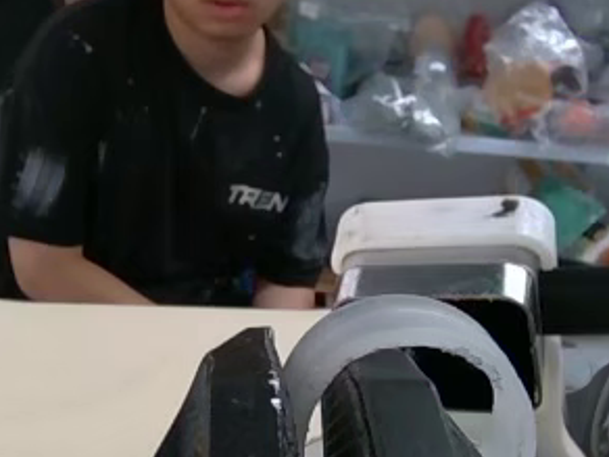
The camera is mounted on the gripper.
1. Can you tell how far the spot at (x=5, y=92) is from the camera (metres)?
0.908
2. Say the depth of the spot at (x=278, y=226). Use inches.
39.8
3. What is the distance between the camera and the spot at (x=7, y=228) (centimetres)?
89.2
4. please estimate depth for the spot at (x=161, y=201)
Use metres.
0.934
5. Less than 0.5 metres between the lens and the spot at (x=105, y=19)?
No.
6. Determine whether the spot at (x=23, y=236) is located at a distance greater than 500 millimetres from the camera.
Yes.
